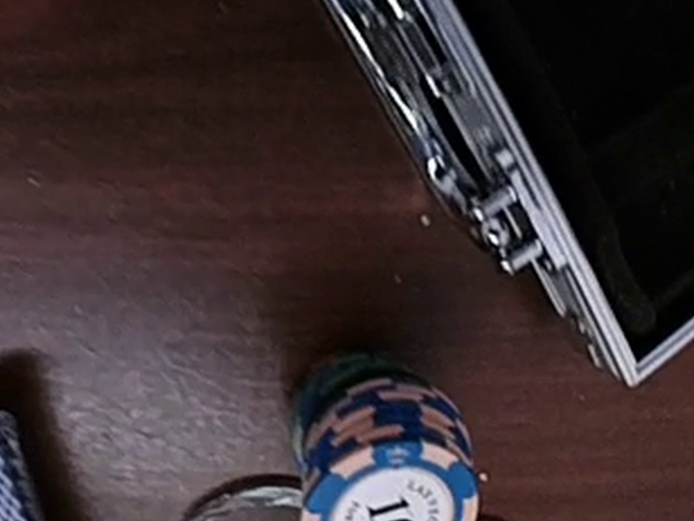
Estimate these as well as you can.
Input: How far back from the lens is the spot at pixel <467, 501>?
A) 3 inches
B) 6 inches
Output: B)
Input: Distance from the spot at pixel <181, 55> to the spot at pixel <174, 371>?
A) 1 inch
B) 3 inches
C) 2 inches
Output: B)
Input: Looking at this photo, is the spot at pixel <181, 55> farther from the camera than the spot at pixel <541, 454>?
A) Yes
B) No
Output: B)
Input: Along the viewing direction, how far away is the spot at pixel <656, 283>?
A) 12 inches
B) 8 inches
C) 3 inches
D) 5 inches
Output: B)
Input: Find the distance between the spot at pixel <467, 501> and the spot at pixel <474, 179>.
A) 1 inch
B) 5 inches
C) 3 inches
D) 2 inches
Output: C)
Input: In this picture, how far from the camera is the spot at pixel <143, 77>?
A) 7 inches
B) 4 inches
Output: A)
